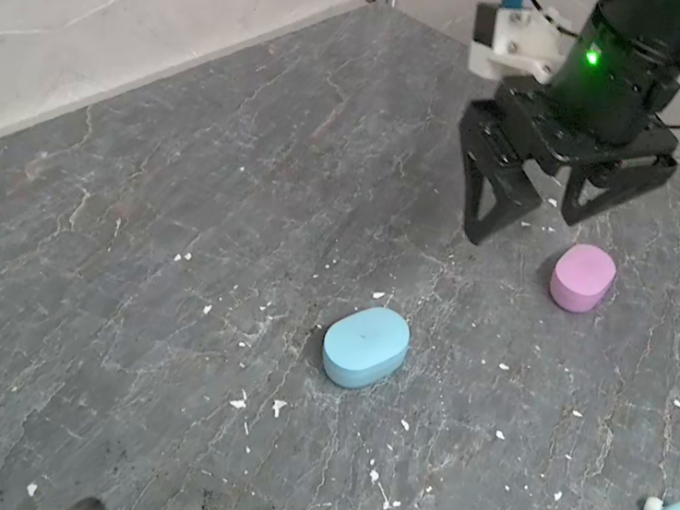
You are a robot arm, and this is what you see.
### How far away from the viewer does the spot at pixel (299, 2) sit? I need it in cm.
About 78.6 centimeters.

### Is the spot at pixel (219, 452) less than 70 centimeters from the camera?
Yes.

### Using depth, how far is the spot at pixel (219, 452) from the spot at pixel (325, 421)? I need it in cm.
6.4 centimeters or so.

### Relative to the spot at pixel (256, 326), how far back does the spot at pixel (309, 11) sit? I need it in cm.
35.9 centimeters.

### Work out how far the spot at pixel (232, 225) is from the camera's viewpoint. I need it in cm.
I'd say 51.7 centimeters.

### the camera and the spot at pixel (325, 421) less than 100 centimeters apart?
Yes.

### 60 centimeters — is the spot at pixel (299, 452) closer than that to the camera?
Yes.

